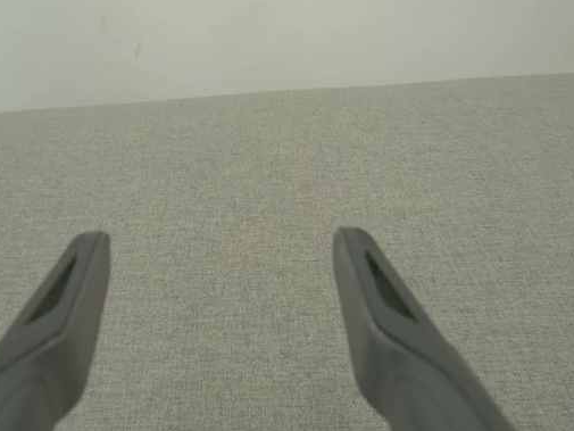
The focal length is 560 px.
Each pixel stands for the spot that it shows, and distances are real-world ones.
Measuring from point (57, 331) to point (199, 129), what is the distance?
33.8cm

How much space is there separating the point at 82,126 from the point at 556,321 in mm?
358

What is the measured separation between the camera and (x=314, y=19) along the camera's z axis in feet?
2.077

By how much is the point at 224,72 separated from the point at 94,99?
0.164 m

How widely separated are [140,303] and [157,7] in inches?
18.16

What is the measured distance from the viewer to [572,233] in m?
0.291

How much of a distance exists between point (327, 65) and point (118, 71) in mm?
250

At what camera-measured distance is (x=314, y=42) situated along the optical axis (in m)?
0.647

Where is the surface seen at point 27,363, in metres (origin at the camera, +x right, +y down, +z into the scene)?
(-0.039, 0.022, 0.078)

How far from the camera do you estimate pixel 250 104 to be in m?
0.458

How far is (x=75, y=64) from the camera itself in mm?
644

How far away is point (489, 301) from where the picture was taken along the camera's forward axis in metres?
0.252

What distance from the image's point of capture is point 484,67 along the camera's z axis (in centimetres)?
66.6

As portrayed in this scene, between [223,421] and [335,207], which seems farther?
[335,207]

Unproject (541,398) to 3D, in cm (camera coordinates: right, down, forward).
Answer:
(9.6, 6.9, 21.3)

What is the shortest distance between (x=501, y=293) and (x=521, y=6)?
492mm

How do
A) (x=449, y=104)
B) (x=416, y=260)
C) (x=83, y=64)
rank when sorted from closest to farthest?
(x=416, y=260), (x=449, y=104), (x=83, y=64)

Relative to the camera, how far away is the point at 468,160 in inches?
13.94

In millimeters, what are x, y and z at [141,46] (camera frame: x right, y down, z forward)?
(-170, -199, 637)

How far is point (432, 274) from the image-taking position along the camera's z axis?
26.6cm

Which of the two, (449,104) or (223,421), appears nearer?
(223,421)

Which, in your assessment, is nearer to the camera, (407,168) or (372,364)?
(372,364)

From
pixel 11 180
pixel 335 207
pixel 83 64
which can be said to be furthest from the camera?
pixel 83 64
